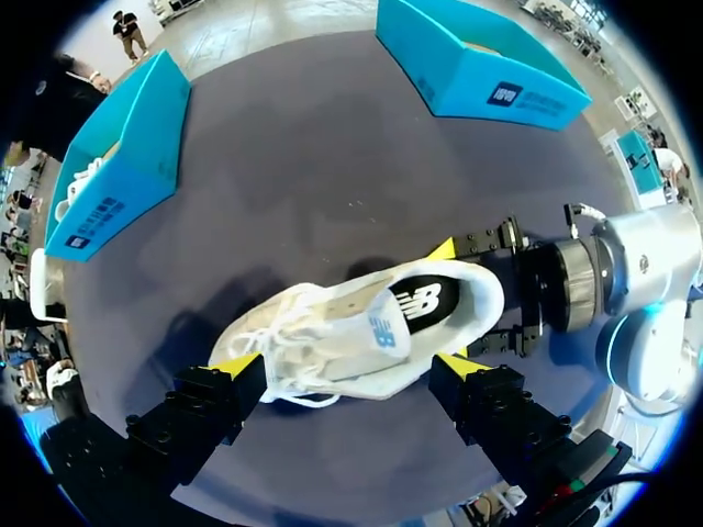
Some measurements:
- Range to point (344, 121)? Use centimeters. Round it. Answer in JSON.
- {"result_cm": 28}
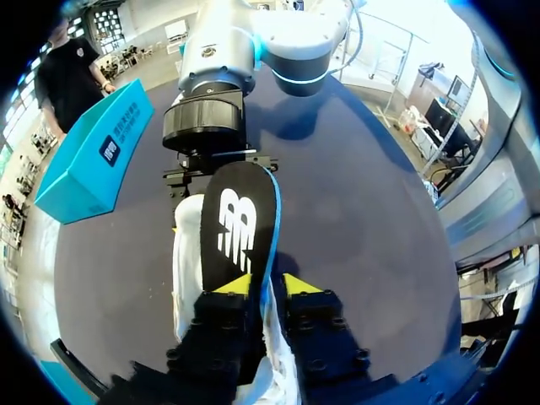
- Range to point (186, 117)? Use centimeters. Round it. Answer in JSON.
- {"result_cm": 11}
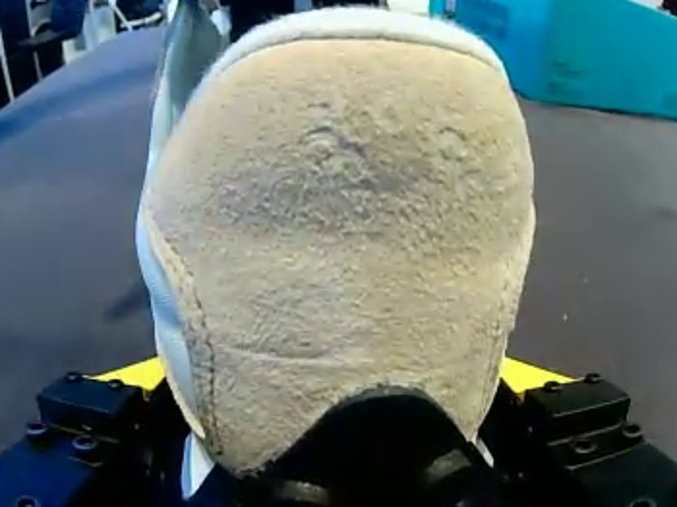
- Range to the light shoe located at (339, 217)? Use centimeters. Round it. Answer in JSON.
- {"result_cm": 5}
